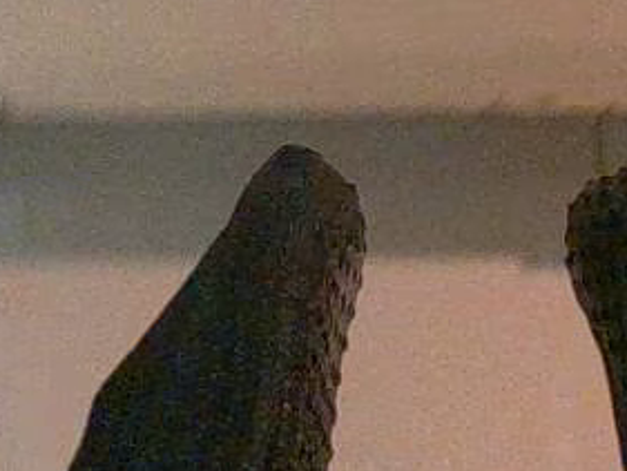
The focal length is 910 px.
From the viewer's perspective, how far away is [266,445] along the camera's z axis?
6.5 centimetres

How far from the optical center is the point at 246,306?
7.2 centimetres

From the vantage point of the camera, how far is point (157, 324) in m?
0.074

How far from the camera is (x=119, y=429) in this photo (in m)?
0.067

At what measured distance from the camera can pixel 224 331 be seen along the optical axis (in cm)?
7.0

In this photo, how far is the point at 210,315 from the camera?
0.072 m
